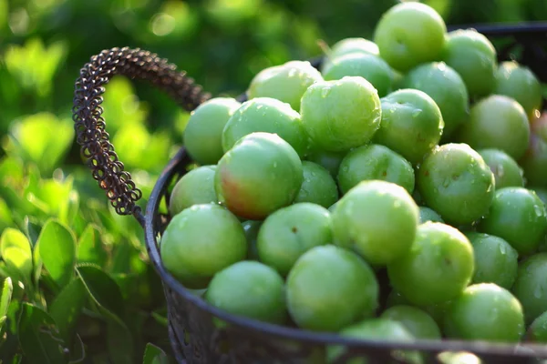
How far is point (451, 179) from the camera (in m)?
0.607
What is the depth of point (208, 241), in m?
0.577
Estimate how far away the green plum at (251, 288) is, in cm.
55.9
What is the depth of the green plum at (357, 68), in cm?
65.7
